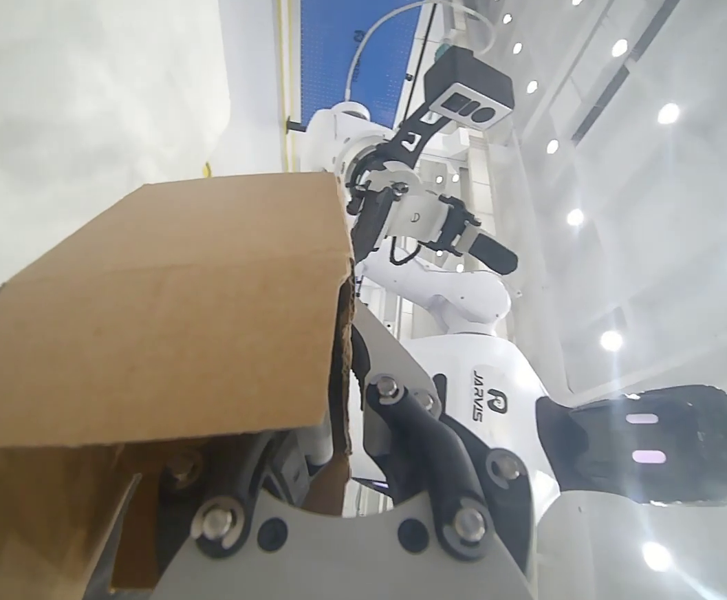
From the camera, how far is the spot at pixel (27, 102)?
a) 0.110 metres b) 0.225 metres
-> b
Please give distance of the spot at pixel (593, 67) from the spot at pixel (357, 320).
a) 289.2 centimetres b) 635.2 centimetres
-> b
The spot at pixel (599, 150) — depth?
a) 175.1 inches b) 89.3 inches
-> a
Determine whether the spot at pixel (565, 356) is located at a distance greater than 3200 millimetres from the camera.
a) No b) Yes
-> b
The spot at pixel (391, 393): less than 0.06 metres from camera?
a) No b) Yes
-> a
